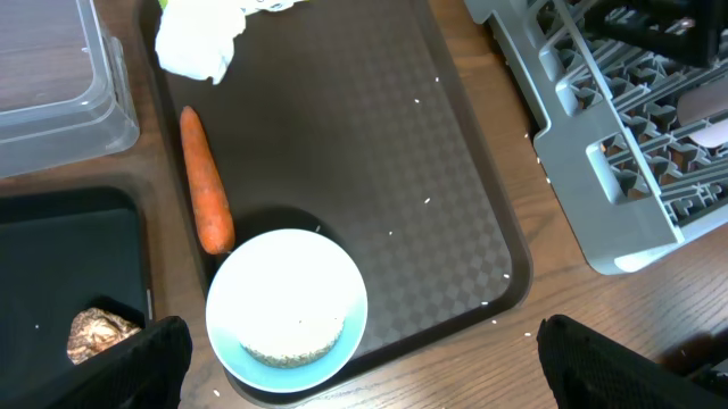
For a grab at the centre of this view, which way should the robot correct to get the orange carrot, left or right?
left
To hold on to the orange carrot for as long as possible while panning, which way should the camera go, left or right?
left
